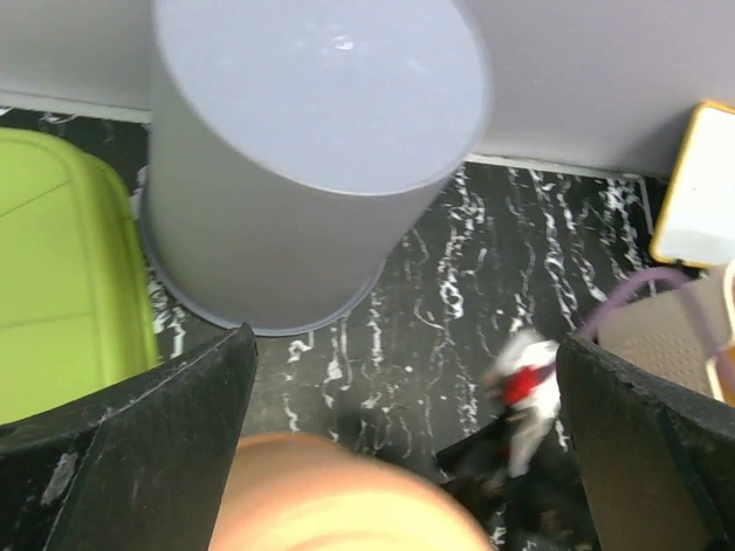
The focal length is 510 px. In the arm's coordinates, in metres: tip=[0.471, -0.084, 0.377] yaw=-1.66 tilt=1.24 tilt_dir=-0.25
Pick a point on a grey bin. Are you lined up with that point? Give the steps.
Grey bin: pixel (321, 100)
Where the gripper would land if lowered straight down: (248, 413)
Offset right in the picture ~ -0.010 m (as if seen from straight overhead; perspective puts the point's pixel right of the landing spot)
Offset up in the picture ~ 0.145 m
Picture right, in the arm's axes = (cos(yaw), sin(yaw)) = (cos(-1.66), sin(-1.66)) = (-0.089, -0.996)
Picture up, in the arm's axes = (-sin(yaw), cos(yaw)) = (0.996, -0.089)
Move = offset right * picture right + offset up * picture up = -0.010 * (-0.089, -0.996) + 0.145 * (0.996, -0.089) = (0.145, -0.003) m
Goal = tip + move = (0.471, -0.084) + (0.145, -0.003) = (0.616, -0.087) m
Length of the move = sqrt(0.145**2 + (-0.003)**2) = 0.145 m
Lined up (within 0.02 m)? 0.145 >= 0.02, so no
